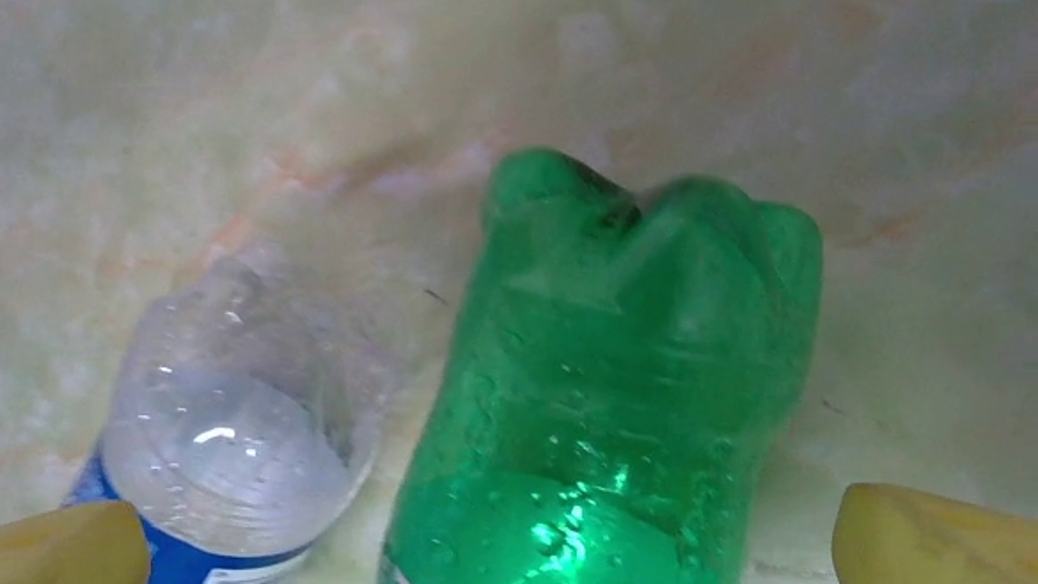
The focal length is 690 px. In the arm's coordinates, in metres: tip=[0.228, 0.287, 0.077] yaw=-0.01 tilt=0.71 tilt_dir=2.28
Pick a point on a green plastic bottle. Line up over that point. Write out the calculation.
Green plastic bottle: at (604, 453)
Spot straight below the gripper: (507, 518)
Gap right in the picture ≈ 0.014 m
Gap up in the picture ≈ 0.009 m
Picture right, in the arm's axes = (cos(yaw), sin(yaw)) = (cos(-0.01), sin(-0.01)) = (1.000, -0.010)
Picture up, in the arm's axes = (-sin(yaw), cos(yaw)) = (0.010, 1.000)
Move = gap right × picture right + gap up × picture up = 0.014 × (1.000, -0.010) + 0.009 × (0.010, 1.000) = (0.014, 0.009) m
Target = tip + move = (0.228, 0.287) + (0.014, 0.009) = (0.242, 0.296) m
Length of the move = √(0.014² + 0.009²) = 0.017 m
Lined up to begin with (within 0.02 m)? 0.017 < 0.02, so yes
